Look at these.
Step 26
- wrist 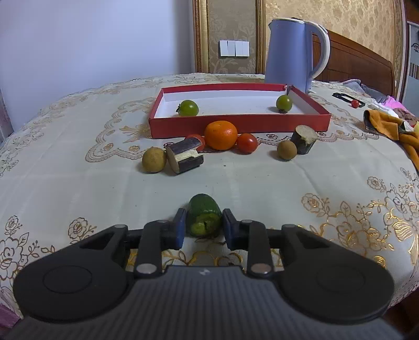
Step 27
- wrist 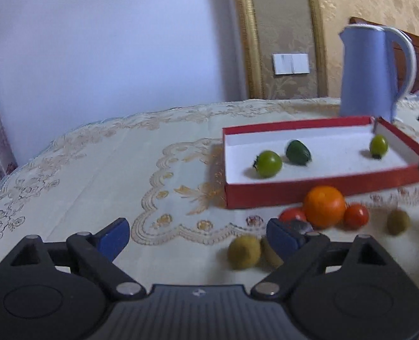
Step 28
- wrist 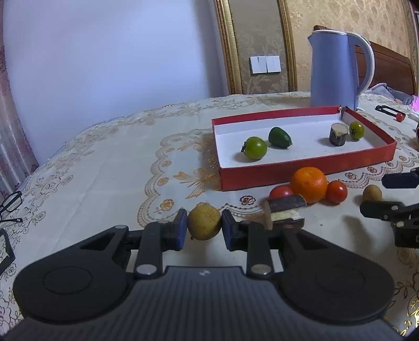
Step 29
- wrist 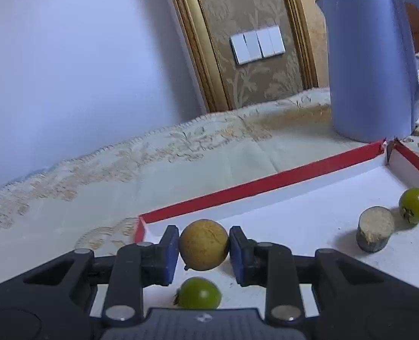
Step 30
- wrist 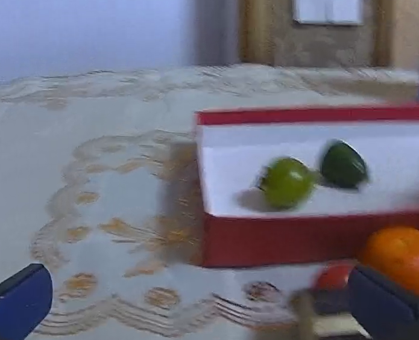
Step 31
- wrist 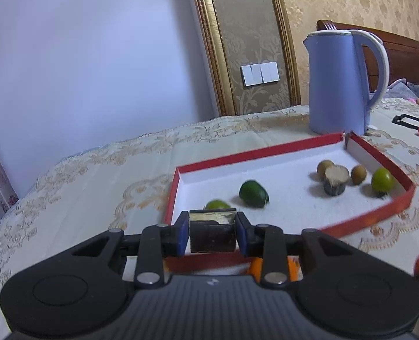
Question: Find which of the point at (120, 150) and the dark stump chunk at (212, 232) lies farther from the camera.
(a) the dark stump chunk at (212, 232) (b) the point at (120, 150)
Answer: b

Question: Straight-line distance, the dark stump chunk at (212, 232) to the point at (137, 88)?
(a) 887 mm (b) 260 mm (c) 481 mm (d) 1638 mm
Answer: a

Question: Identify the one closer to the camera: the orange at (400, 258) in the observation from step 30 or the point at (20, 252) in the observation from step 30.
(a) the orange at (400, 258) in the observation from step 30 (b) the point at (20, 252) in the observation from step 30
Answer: a

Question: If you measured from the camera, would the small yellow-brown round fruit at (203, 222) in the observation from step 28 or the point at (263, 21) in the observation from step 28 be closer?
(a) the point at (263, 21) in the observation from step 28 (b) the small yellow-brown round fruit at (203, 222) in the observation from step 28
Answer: b

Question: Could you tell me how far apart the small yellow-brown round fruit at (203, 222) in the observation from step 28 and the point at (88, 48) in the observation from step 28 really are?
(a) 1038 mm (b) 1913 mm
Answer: a

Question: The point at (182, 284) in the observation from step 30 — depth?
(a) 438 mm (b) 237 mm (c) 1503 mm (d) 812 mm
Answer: b

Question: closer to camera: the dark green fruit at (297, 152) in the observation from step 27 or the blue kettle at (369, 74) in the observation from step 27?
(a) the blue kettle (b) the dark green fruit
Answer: b

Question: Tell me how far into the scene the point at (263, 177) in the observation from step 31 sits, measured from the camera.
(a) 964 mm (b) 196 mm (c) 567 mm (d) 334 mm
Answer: d

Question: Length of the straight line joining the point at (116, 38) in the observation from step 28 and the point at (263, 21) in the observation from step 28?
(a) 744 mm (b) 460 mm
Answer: a

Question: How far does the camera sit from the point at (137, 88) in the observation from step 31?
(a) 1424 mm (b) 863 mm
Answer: b

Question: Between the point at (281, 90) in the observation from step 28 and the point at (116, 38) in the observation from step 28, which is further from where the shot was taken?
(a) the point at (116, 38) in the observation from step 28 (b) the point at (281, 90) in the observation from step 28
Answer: b

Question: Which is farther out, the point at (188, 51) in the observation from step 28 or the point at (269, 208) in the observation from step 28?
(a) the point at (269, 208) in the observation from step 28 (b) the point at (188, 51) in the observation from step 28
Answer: b

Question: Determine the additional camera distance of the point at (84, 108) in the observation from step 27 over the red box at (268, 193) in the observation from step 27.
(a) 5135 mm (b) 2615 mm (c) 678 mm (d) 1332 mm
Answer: c

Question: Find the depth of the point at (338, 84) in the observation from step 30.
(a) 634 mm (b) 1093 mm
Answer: a

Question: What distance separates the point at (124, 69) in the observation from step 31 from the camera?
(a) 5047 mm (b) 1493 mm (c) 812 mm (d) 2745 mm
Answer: c

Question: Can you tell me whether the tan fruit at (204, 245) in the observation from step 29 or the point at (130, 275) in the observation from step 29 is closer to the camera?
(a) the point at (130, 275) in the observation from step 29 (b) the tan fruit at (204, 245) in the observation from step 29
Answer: a

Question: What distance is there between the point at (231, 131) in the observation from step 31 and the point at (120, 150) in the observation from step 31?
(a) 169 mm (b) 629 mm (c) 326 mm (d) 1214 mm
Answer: c

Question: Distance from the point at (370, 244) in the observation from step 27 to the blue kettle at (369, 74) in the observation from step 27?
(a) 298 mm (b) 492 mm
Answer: b

